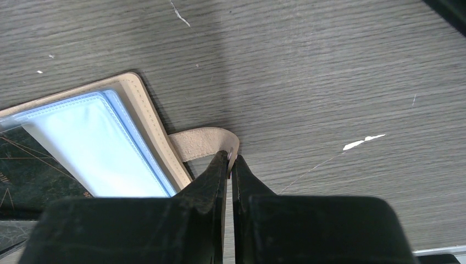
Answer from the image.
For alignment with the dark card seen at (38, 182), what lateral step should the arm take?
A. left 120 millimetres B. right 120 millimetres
A
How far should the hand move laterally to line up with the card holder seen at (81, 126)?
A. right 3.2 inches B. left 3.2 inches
B
